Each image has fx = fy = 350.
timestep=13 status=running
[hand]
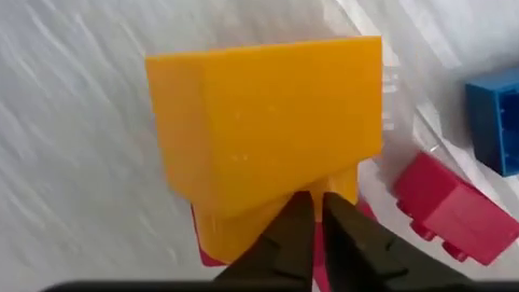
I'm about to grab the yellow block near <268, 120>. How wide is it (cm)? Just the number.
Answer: 3.9
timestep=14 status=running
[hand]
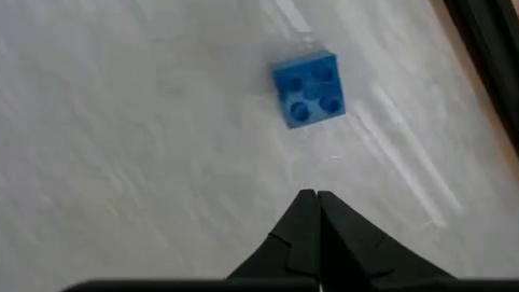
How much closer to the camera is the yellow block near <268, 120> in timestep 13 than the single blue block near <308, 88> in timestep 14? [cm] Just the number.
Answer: 10.1
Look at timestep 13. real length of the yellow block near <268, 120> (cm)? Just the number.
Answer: 6.8
